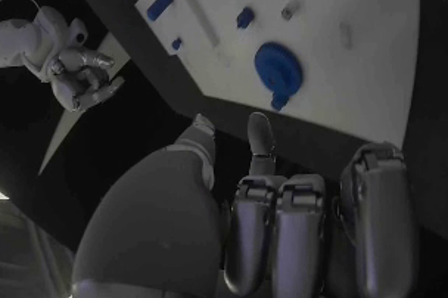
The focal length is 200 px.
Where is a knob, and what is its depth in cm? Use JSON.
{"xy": [277, 71], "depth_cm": 20.9}
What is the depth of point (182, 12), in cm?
24.5
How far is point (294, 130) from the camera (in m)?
0.32
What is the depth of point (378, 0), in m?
0.10
